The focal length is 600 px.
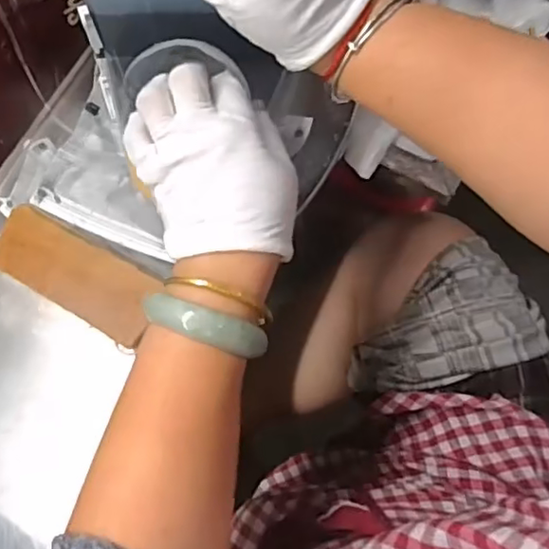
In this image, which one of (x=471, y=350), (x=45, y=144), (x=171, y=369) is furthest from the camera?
(x=471, y=350)

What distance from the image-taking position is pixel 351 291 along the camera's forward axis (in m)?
0.575

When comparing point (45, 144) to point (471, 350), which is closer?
point (45, 144)

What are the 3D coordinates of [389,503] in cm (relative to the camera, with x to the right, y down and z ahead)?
(8.7, 17.3, 48.4)

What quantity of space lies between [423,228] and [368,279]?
0.068 metres

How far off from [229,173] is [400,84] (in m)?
0.098

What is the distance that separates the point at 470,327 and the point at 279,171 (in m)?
0.270

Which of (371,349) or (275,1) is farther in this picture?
(371,349)

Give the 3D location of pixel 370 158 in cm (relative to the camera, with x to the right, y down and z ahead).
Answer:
(7.0, -8.7, 44.7)

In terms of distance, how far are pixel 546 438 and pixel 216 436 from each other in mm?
301

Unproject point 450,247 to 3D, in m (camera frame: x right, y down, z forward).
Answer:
(0.157, -0.026, 0.549)

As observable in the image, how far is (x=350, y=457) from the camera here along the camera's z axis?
55.3 cm

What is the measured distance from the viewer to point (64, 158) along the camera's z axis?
422 millimetres

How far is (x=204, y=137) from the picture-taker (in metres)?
0.320

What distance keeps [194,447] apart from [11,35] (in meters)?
0.327

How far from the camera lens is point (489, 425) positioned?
49.9cm

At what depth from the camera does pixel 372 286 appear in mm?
563

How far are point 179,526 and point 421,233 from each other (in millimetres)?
342

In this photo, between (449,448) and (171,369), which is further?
(449,448)

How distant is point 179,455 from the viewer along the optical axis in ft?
0.988

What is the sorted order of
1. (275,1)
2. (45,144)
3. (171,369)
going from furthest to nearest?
(45,144)
(171,369)
(275,1)

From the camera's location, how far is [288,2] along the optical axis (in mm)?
283

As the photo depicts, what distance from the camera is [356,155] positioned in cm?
44.9
